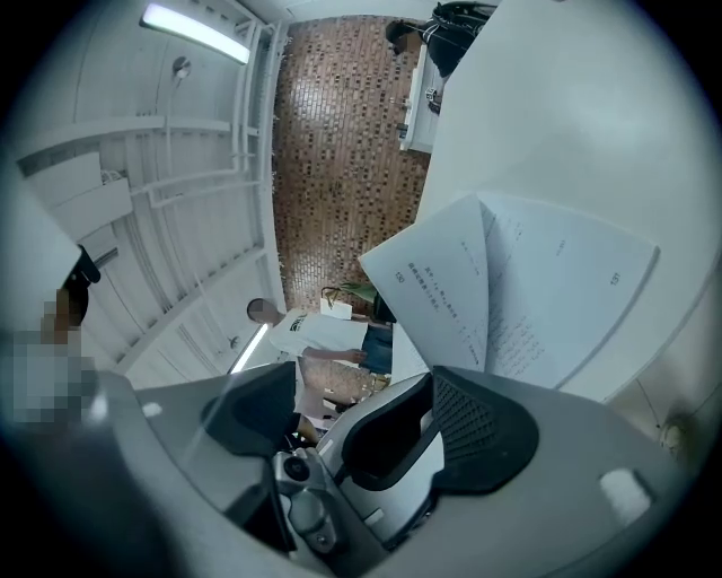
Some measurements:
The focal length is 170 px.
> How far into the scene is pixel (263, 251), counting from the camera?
2.53 metres
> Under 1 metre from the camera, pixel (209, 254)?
no
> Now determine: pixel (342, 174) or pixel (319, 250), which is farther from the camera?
pixel (319, 250)
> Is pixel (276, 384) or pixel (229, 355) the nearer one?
pixel (276, 384)
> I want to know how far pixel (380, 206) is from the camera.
1.97 metres
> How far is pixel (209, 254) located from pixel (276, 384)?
2.52 metres
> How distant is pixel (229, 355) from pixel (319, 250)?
2.30 metres
